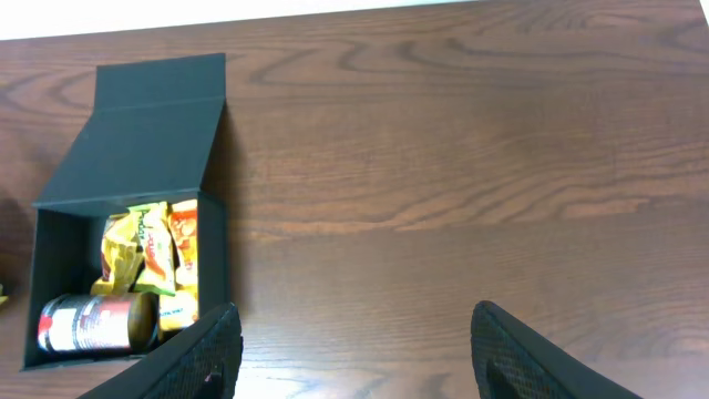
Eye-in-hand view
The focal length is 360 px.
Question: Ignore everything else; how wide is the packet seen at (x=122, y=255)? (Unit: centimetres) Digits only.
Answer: 4.8

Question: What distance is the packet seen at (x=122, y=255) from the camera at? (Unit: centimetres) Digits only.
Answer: 43.5

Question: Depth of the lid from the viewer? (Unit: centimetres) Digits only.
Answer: 46.0

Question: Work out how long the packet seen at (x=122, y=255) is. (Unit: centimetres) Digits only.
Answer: 9.7

